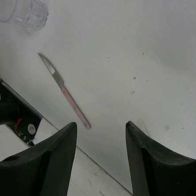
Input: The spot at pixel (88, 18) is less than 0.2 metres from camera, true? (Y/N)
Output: N.
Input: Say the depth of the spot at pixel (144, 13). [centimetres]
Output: 30.7
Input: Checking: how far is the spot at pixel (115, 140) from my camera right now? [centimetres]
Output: 36.0
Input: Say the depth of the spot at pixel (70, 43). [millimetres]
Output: 401
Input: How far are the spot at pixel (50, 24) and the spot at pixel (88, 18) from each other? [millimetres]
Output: 112
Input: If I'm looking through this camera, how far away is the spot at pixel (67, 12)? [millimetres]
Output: 396
